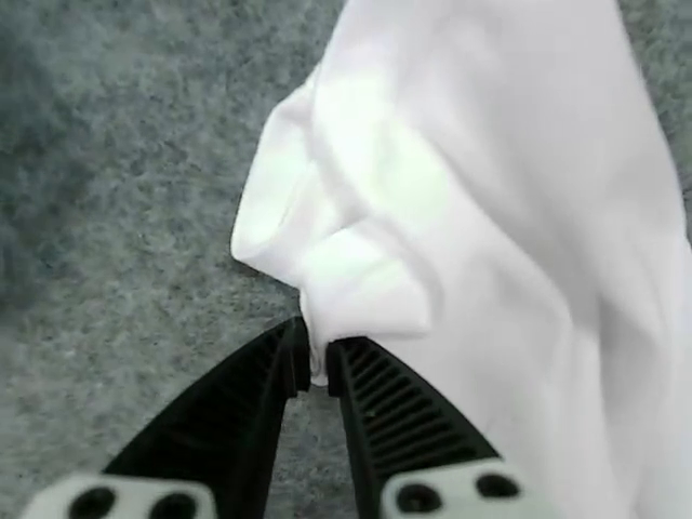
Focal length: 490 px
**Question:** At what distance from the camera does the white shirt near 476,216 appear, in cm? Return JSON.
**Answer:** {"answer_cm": 13.3}

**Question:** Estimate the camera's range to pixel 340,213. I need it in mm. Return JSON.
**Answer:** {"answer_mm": 129}

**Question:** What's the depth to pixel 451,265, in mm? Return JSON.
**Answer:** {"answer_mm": 135}

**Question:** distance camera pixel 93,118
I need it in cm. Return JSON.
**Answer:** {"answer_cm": 12.2}

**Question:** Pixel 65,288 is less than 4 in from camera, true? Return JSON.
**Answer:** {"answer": false}

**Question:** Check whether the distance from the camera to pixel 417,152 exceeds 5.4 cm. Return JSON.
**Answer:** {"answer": true}

